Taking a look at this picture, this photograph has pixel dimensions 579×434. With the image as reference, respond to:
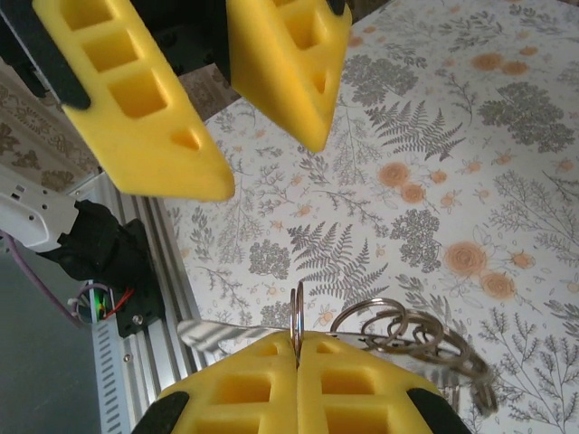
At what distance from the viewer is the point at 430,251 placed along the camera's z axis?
406mm

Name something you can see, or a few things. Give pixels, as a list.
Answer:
- small split ring [296,312]

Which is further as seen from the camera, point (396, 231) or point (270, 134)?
point (270, 134)

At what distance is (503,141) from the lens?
0.448 metres

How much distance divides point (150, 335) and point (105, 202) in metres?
0.316

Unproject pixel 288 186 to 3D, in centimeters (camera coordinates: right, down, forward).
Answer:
(-0.6, -4.5, 53.3)

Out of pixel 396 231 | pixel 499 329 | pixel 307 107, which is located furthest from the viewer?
pixel 396 231

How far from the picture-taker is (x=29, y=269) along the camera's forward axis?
40.5 cm

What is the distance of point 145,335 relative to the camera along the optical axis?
48.3 cm

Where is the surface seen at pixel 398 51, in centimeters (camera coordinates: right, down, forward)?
(18.4, -28.6, 60.8)

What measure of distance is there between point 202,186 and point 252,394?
0.050m

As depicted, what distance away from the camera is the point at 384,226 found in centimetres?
44.3

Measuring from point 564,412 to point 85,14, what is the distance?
410 mm

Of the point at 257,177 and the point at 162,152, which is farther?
the point at 257,177

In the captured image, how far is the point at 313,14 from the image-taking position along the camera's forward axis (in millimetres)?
100

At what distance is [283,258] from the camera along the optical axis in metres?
0.470

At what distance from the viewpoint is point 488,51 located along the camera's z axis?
537 mm

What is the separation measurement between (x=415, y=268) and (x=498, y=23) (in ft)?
1.459
